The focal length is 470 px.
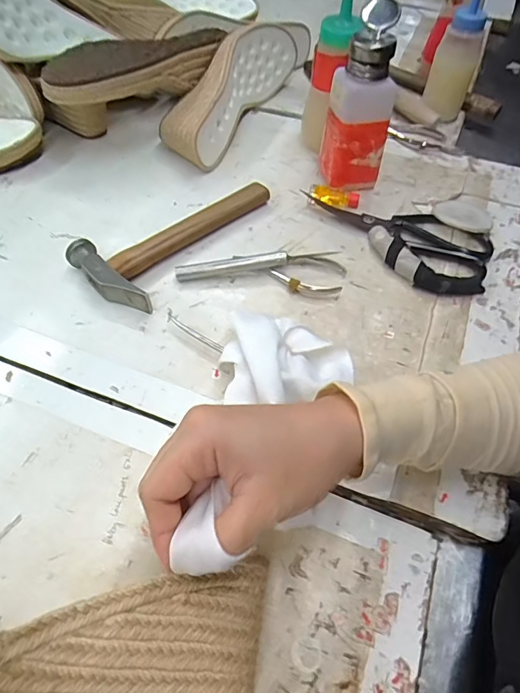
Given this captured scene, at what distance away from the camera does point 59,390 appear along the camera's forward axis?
0.35 m

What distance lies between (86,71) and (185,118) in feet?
0.34

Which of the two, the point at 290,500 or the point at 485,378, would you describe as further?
the point at 485,378

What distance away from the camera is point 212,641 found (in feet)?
0.70

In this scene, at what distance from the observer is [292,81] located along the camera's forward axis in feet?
2.09

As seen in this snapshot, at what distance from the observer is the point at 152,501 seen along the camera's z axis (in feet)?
0.73

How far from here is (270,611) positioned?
27.0 centimetres

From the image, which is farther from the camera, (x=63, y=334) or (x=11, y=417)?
(x=63, y=334)

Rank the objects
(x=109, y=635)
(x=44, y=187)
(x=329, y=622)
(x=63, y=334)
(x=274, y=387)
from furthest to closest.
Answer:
(x=44, y=187)
(x=63, y=334)
(x=274, y=387)
(x=329, y=622)
(x=109, y=635)

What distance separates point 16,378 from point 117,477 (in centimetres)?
12.0

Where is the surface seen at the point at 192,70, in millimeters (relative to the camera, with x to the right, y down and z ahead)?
(-78, -318, 536)

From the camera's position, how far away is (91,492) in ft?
1.01

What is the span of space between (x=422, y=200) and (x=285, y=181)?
148 millimetres

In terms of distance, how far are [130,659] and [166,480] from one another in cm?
7.4

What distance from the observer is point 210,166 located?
511 mm

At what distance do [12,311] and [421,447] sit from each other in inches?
13.46

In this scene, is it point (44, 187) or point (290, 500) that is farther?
point (44, 187)

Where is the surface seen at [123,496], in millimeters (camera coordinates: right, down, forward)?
(-90, 98, 307)

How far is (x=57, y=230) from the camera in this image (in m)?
0.46

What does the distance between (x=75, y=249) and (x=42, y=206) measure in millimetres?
109

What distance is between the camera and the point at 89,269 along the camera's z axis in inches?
15.78

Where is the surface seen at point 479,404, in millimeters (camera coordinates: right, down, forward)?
(126, 33, 268)

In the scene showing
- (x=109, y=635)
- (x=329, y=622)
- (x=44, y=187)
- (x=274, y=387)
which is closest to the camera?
(x=109, y=635)
